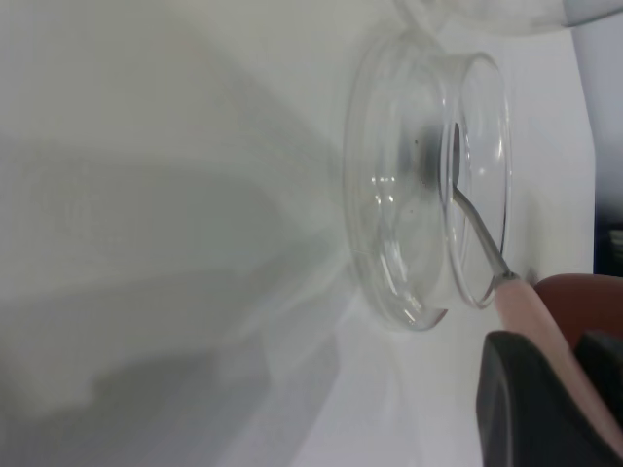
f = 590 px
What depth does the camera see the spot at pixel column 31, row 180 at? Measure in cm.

8.0 cm

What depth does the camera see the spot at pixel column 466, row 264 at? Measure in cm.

25.0 cm

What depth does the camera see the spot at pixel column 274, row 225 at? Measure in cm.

12.9 cm

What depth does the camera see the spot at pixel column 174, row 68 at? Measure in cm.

10.2 cm

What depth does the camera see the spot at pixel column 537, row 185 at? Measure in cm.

42.3 cm

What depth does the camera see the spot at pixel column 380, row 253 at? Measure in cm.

17.8 cm

